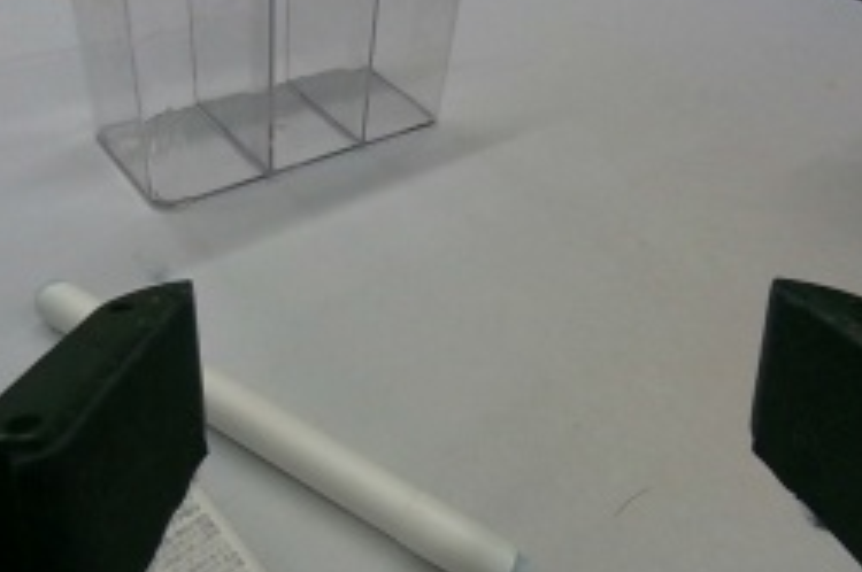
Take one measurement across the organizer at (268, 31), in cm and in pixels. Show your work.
True size ≈ 13.2 cm
Endpoints: (81, 31), (453, 31)
Apparent size = 453 - 81 = 372 px
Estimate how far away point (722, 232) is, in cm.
28.6
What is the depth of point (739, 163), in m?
0.328
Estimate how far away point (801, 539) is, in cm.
18.8
